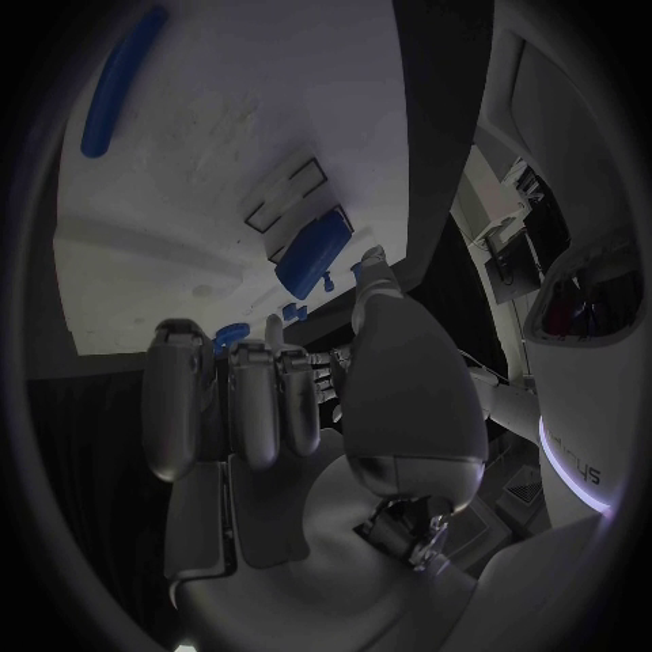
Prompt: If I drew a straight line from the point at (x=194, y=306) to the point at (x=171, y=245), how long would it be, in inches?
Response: roughly 2.7 inches

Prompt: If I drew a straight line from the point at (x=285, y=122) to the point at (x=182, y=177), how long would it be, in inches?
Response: roughly 2.4 inches

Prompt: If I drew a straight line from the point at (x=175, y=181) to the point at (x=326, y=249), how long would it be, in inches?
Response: roughly 4.0 inches

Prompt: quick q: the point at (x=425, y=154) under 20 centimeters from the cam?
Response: yes

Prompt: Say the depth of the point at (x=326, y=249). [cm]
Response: roughly 12.4 centimeters

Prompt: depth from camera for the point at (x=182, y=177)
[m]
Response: roughly 0.069 meters

